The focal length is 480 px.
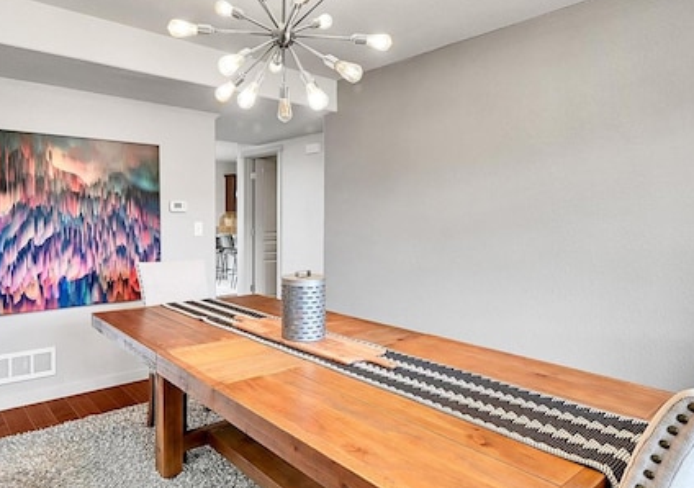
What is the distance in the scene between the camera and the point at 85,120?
10.1 ft

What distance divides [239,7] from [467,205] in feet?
5.77

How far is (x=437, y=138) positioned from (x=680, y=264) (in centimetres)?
149

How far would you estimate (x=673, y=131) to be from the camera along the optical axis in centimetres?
237

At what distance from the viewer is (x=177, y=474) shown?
2.12m

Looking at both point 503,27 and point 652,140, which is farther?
point 503,27

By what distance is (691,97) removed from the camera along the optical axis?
7.64 ft

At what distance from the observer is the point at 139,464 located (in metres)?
2.19

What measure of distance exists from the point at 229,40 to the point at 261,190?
10.5ft

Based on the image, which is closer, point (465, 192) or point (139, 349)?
point (139, 349)

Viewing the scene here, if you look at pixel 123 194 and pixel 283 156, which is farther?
pixel 283 156

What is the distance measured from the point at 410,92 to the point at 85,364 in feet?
9.71

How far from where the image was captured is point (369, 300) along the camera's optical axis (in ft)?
11.9

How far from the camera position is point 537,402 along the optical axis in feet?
4.22

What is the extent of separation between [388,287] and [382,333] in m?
1.54

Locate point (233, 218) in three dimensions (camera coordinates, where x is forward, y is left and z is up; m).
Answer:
(8.57, 2.12, 0.47)

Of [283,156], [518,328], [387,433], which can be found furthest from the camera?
[283,156]

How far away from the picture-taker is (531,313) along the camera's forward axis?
2.83 metres

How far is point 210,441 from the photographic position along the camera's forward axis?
2.16 m

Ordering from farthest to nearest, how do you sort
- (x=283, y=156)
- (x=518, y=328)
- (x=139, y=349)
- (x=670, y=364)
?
(x=283, y=156) → (x=518, y=328) → (x=670, y=364) → (x=139, y=349)

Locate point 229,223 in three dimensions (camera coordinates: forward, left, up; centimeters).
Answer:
(848, 216, 37)

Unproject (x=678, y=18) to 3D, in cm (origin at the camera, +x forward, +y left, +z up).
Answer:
(236, -147, 101)

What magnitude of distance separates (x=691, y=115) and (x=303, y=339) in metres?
2.00
